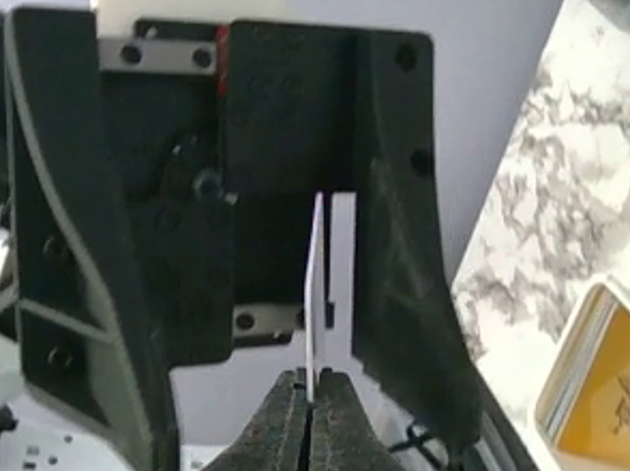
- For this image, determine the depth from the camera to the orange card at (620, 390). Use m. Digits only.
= 0.421
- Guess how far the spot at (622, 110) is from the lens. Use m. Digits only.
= 0.567
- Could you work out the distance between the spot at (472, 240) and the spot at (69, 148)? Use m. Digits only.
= 0.594
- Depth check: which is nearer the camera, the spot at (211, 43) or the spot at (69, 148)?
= spot at (69, 148)
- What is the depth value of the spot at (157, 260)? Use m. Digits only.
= 0.241
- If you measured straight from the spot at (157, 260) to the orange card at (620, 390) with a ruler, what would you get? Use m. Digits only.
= 0.280
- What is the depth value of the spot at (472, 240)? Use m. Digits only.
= 0.761
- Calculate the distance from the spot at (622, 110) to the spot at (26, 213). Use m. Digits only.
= 0.457
